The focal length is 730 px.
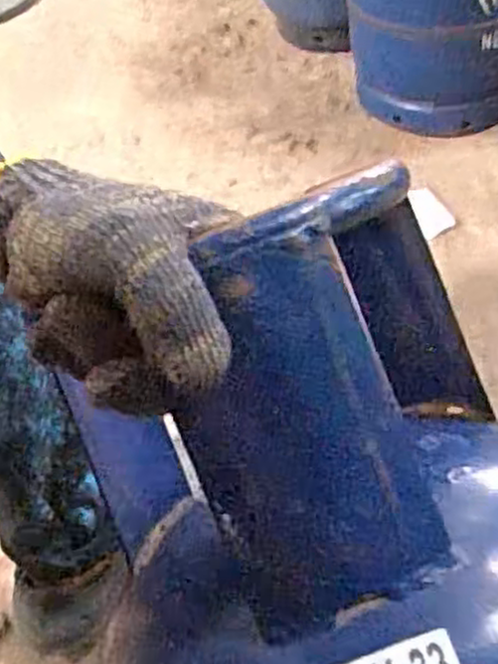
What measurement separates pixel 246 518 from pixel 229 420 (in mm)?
39

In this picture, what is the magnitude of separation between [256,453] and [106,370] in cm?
6.8

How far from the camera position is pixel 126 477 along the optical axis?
48.1 cm

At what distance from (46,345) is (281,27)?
54.81 inches

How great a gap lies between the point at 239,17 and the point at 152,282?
1.484 m

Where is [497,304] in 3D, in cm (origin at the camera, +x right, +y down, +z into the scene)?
(32.9, -3.9, 97.5)

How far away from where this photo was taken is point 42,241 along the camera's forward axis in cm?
27.6

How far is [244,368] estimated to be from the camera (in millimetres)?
289

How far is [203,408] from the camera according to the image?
0.295 meters

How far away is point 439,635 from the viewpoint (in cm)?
28.9

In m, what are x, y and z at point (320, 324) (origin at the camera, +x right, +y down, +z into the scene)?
(0.028, -0.004, 0.287)

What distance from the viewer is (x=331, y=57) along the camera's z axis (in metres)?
1.421

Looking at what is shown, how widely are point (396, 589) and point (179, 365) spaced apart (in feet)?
0.407

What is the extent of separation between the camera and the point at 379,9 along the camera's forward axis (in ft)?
3.792

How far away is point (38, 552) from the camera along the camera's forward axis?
63.8 centimetres

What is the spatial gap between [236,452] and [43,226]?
0.382ft

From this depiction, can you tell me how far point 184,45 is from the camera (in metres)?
1.547

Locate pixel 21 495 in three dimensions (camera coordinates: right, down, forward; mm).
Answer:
(-172, 121, 573)
